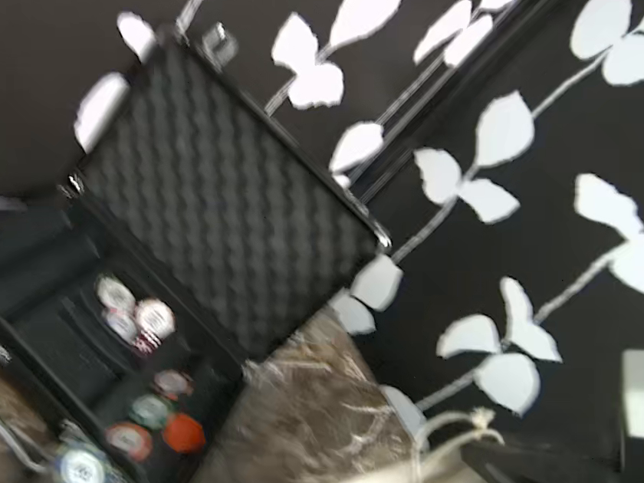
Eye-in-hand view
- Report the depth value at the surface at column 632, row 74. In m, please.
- 0.768 metres
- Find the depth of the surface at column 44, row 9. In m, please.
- 0.416 metres
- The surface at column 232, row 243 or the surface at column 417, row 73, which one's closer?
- the surface at column 232, row 243
